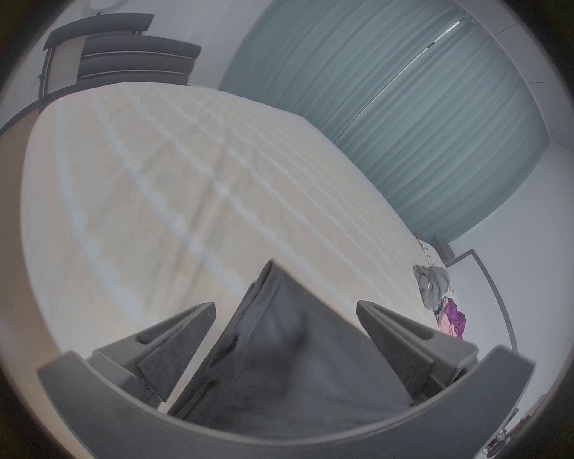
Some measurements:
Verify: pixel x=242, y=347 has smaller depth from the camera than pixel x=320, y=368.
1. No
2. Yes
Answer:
2
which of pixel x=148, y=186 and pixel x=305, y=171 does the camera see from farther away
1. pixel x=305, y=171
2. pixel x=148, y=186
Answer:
1
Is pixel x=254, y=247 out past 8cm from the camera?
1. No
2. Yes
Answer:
2
